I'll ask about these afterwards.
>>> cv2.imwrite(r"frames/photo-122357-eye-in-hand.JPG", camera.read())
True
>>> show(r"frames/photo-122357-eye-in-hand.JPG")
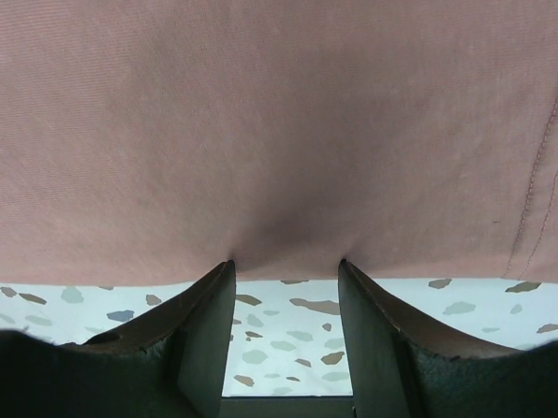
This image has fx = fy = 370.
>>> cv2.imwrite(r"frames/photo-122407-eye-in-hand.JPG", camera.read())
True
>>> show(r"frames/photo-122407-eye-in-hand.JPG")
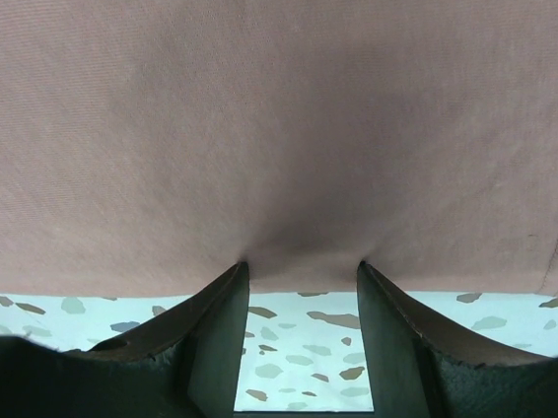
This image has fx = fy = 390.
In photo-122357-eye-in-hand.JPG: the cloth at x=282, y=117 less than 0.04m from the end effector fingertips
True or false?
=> False.
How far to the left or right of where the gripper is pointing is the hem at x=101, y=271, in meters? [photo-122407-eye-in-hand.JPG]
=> Left by 0.085m.
